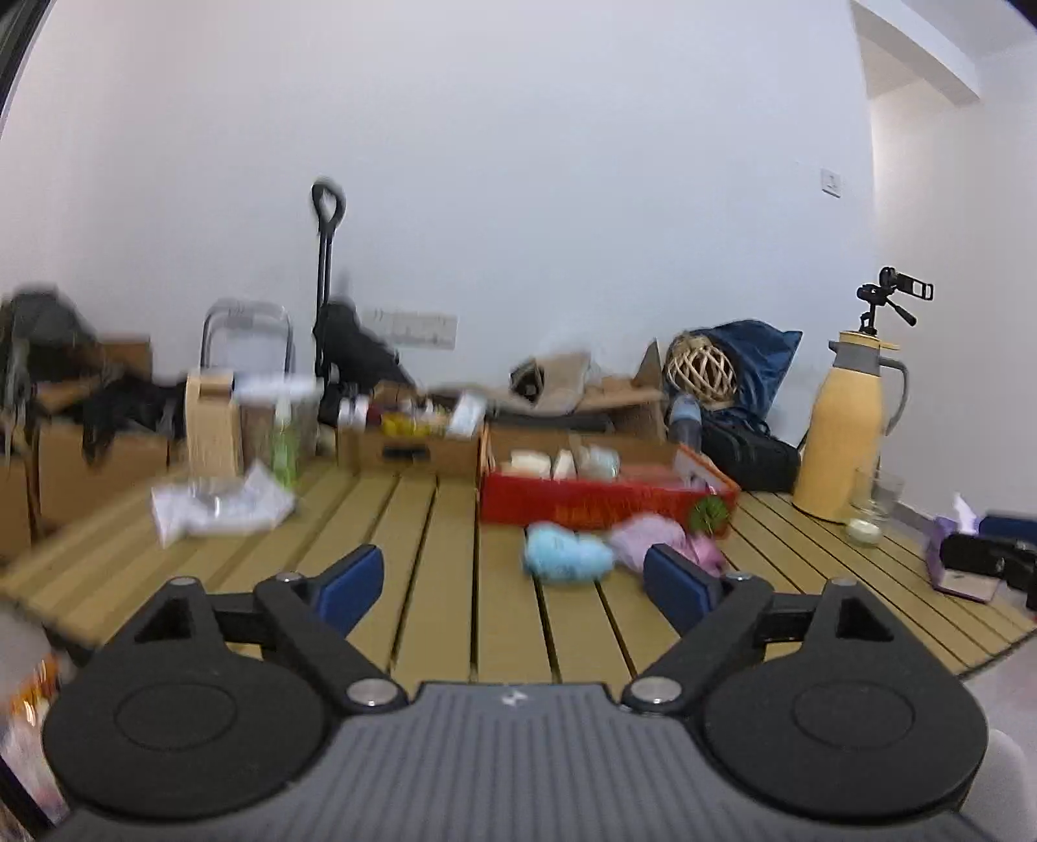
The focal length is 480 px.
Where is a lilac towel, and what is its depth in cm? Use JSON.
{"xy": [632, 539], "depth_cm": 49.0}
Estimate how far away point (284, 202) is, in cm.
114.4
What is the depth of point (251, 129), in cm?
107.3
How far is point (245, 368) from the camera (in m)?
1.232
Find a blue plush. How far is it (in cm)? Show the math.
Location: (559, 554)
Opposite edges: (525, 544), (610, 570)
Span in pixels = sqrt((610 - 525)^2 + (570 - 544)^2) = 89 px
Physical span: about 8.7 cm
Distance from the camera = focal length * physical span / span in pixels = 480 * 8.7 / 89 = 46.9 cm
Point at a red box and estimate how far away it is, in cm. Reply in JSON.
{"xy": [520, 501], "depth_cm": 55.9}
